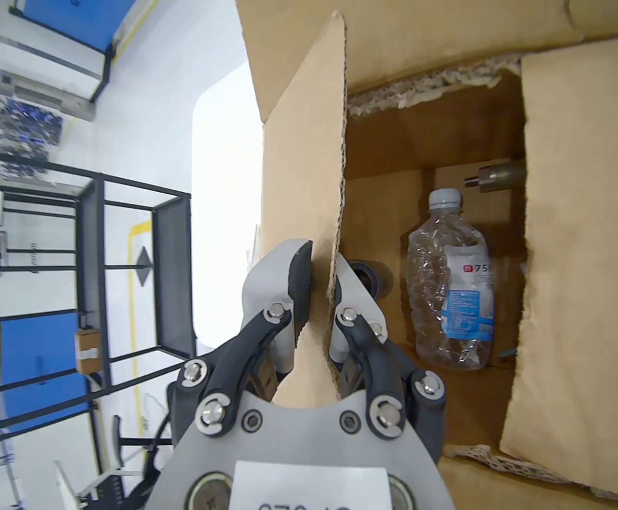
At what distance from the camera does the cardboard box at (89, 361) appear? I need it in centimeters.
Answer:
It's 80.4 cm away.
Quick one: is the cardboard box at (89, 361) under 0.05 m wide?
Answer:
No.
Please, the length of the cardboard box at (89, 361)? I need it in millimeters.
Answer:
It measures roughly 164 mm.
